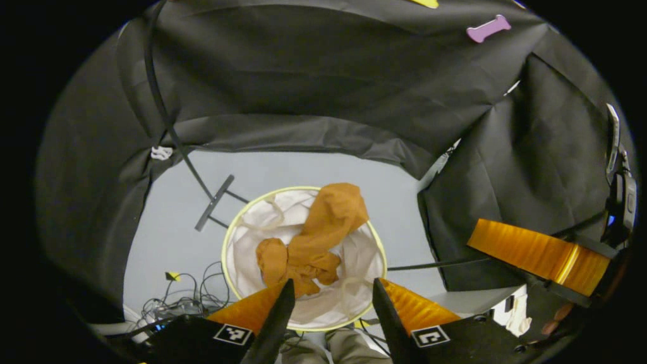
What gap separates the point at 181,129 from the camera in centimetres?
76.5

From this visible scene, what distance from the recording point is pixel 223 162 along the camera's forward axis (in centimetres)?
92.9

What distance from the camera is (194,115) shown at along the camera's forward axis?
29.29 inches

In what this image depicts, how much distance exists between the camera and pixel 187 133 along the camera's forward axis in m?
0.804

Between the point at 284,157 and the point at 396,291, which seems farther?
the point at 284,157

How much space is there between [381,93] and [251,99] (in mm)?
515

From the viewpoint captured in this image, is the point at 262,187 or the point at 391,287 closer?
the point at 391,287

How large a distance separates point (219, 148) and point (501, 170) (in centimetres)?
132.3

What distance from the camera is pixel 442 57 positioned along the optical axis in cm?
48.0

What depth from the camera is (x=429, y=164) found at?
0.947 m

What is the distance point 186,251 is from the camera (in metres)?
0.595

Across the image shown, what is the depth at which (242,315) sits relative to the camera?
8.1cm

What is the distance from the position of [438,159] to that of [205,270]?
4.121 ft

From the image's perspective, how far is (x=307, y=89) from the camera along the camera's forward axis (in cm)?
68.8

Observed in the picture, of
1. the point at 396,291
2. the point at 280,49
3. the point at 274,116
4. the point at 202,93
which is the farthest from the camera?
the point at 274,116

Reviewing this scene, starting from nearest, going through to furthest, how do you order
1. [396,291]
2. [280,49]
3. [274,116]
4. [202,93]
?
[396,291]
[280,49]
[202,93]
[274,116]

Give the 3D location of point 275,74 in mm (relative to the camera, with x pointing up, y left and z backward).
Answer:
(434, 175, -601)

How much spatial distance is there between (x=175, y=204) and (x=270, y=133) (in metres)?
0.581

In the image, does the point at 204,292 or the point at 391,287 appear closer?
the point at 391,287

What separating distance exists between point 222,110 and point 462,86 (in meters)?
1.000

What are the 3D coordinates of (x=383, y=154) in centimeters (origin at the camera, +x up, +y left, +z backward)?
(16.4, -30.4, -99.0)

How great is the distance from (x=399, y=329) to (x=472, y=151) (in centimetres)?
90.1

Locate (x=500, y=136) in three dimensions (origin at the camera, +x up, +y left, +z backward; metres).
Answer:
(0.231, -0.713, -0.559)
